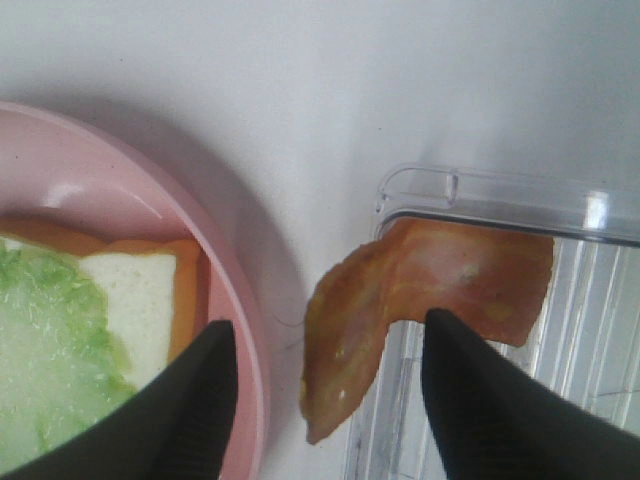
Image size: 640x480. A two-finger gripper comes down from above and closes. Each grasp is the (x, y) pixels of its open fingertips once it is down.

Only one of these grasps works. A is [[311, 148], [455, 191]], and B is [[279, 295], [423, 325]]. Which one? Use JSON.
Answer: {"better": "B", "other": "misses"}

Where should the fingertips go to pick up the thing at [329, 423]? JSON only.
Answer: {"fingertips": [[282, 293], [419, 330]]}

